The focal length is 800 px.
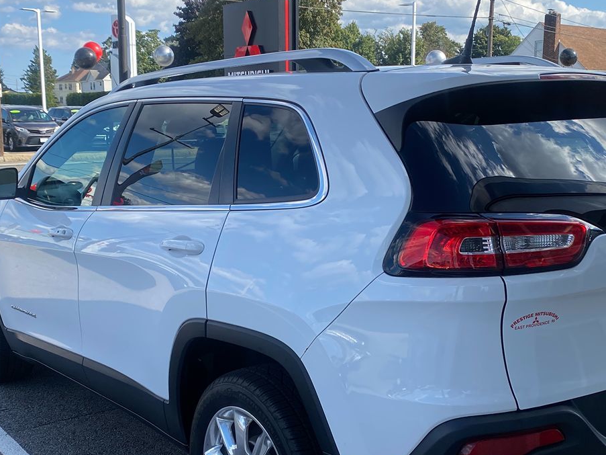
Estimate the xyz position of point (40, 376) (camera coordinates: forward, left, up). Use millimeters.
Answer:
(5302, 1732, -983)

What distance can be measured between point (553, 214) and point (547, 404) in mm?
526

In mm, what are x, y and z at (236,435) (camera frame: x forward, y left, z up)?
(2824, 237, -744)

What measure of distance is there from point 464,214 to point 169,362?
1.44 m

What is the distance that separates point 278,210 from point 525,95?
0.88m

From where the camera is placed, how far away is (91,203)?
3779mm

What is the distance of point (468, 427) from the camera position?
82.0 inches

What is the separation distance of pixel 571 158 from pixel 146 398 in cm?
195

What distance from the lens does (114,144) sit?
3799 mm

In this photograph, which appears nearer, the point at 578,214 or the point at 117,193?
the point at 578,214

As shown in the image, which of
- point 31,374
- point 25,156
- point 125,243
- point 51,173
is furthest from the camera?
point 25,156

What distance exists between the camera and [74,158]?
4111 mm

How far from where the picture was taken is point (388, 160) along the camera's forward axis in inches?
92.7

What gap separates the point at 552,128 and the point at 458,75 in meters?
0.35

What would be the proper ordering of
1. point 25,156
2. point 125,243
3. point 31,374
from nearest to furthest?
point 125,243 < point 31,374 < point 25,156

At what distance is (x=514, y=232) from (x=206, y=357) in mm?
1384

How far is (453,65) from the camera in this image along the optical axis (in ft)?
9.03

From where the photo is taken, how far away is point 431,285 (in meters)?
2.13

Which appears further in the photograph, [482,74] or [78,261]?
[78,261]

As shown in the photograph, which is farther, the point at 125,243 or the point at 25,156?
the point at 25,156

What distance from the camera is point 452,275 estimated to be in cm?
213

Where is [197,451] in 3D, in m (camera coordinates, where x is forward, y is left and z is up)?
(3.01, 0.40, -0.85)

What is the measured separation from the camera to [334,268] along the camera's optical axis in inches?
93.0
